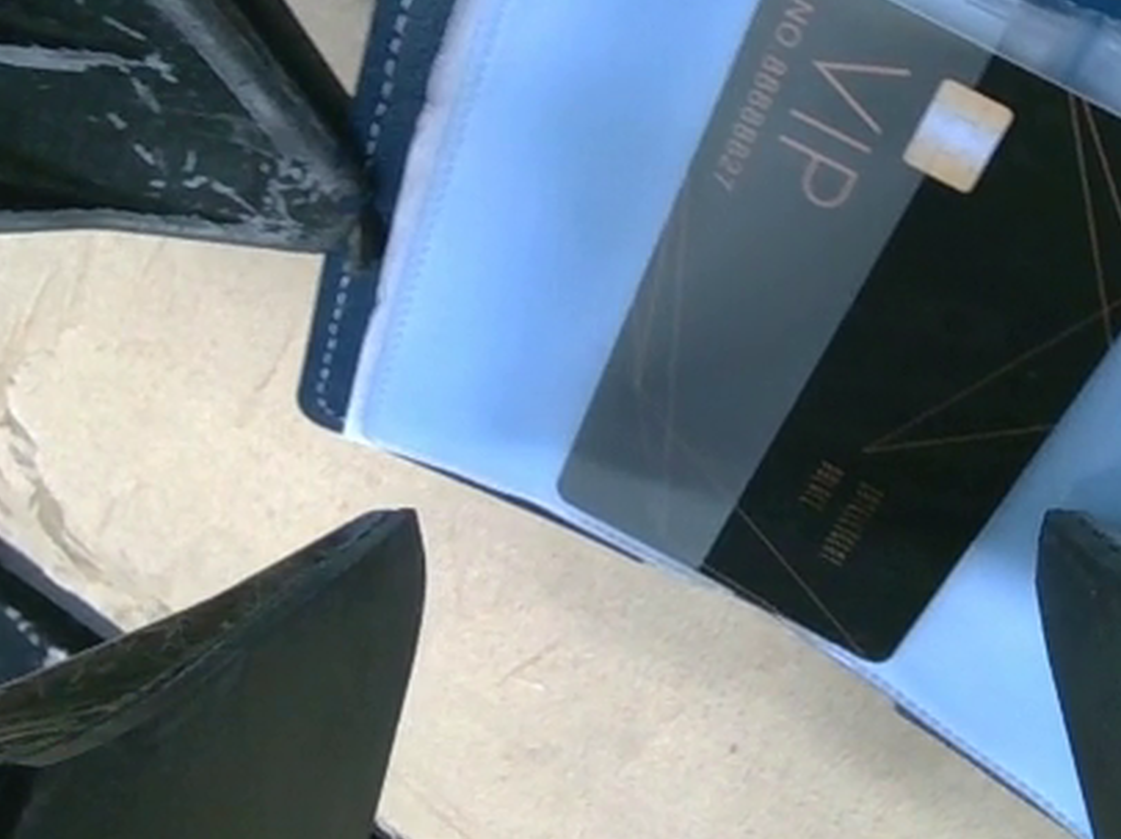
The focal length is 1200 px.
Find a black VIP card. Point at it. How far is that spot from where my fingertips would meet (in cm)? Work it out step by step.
Where the fingertips would meet: pixel (724, 549), depth ≈ 14.8 cm
Black VIP card: pixel (926, 230), depth ≈ 13.9 cm
Forward = object depth − fingertip depth = 13.9 − 14.8 = -0.9 cm
Right of the fingertips ≈ 2.3 cm
Down from the fingertips ≈ -3.8 cm
Straight-line distance = √(forward² + right² + down²) = √((-0.9)² + 2.3² + (-3.8)²) = 4.5 cm
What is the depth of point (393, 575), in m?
0.132
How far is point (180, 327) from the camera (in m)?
0.230
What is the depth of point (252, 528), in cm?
24.2
